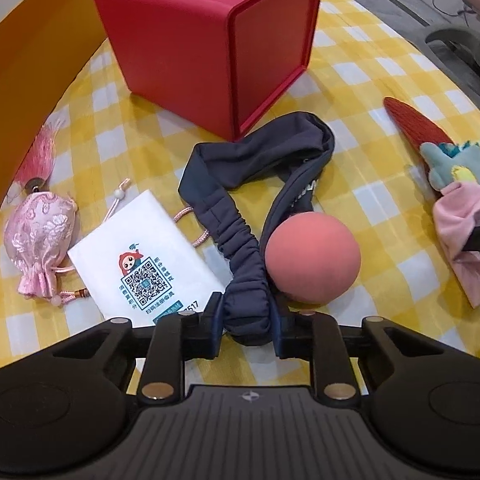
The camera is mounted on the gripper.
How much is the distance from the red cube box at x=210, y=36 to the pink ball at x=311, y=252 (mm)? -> About 119 millimetres, straight-line.
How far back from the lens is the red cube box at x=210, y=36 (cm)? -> It's roughly 13.4 centimetres from the lens.
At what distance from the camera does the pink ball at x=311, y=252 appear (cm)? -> It's about 14.7 centimetres away.
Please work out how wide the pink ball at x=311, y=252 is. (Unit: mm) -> Roughly 48 millimetres.
